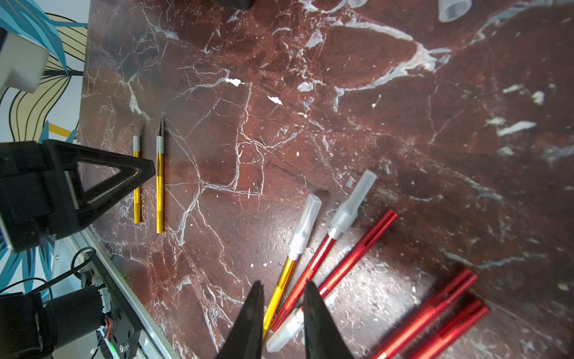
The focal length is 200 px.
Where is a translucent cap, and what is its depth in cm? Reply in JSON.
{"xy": [301, 233], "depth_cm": 14.7}
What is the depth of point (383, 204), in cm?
12.8
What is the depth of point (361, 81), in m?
0.134
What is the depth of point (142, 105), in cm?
28.0
